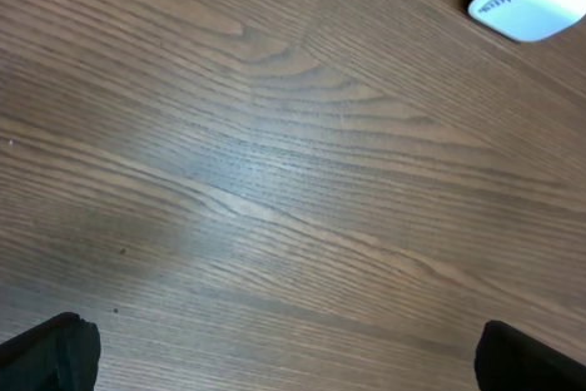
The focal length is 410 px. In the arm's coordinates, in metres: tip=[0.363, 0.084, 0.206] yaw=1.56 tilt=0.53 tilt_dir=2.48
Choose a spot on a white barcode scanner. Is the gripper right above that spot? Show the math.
White barcode scanner: pixel (532, 0)
Spot straight below the gripper: (181, 228)
Gap right in the image ≈ 0.276 m
Gap up in the image ≈ 0.185 m
Image right, in the arm's axes = (cos(yaw), sin(yaw)) = (cos(1.56), sin(1.56)) = (0.011, 1.000)
Image up, in the arm's axes = (-sin(yaw), cos(yaw)) = (-1.000, 0.011)
Move = gap right × image right + gap up × image up = 0.276 × (0.011, 1.000) + 0.185 × (-1.000, 0.011) = (-0.182, 0.278) m
New position = tip + move = (0.363, 0.084) + (-0.182, 0.278) = (0.181, 0.362) m
Distance to move = √((-0.182)² + 0.278²) = 0.332 m
Lined up (within 0.02 m)? 0.332 ≥ 0.02, so no
